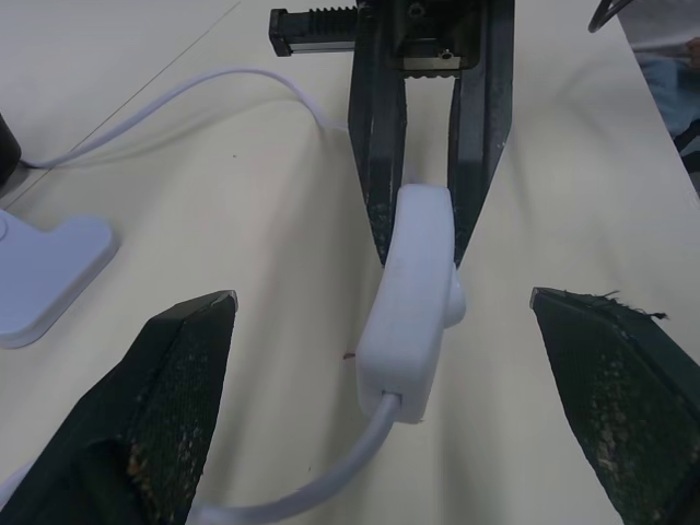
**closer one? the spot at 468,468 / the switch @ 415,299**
the switch @ 415,299

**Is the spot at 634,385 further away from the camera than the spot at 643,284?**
no

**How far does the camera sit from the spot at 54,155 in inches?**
11.4 inches

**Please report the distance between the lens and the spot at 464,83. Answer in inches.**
4.8 inches

